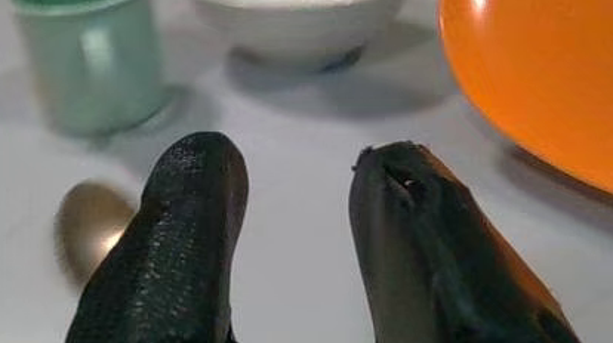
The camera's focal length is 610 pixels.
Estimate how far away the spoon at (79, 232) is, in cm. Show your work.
Physical span ≈ 4.1 cm
Edge pixels: (59, 261), (114, 186)
Apparent span = √((114 - 59)² + (261 - 186)²) = 93 px
Distance = focal length × physical span / apparent span = 610 × 4.1 / 93 = 26.9 cm
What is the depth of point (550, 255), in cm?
24.6
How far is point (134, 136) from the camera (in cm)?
34.6
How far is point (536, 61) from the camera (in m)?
0.291
